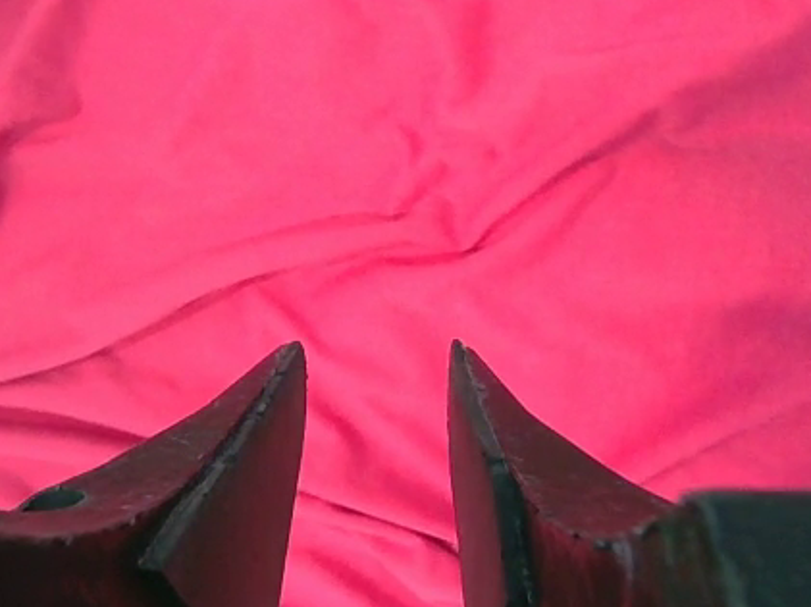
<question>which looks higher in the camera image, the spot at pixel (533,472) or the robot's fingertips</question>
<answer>The robot's fingertips</answer>
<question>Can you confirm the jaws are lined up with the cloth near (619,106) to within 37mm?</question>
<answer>No</answer>
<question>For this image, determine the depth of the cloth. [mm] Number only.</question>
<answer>228</answer>
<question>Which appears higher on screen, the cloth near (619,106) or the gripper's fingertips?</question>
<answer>The cloth near (619,106)</answer>
